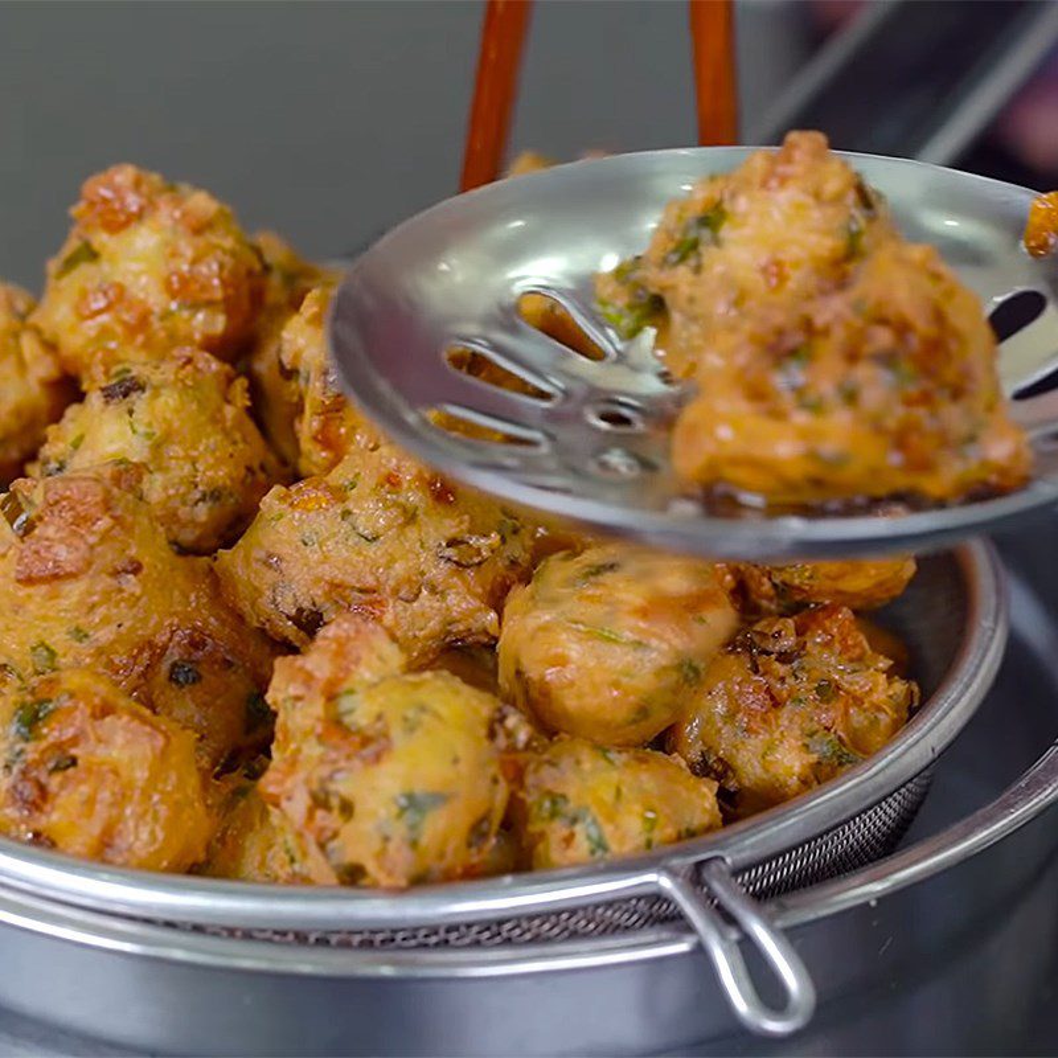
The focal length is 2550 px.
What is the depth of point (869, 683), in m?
0.441
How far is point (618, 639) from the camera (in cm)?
41.4
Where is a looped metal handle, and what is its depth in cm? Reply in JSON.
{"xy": [732, 951], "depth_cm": 37.2}
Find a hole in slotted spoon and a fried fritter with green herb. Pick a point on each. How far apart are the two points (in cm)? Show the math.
Hole in slotted spoon: pixel (492, 372), depth ≈ 43.9 cm
Fried fritter with green herb: pixel (378, 556), depth ≈ 43.7 cm
Offset across the image ≈ 3.7 cm
Depth offset = 43.9 − 43.7 = 0.2 cm
Straight-line distance = √(offset across the image² + depth offset²) = √(3.7² + 0.2²) = 3.7 cm
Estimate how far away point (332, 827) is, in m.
0.382
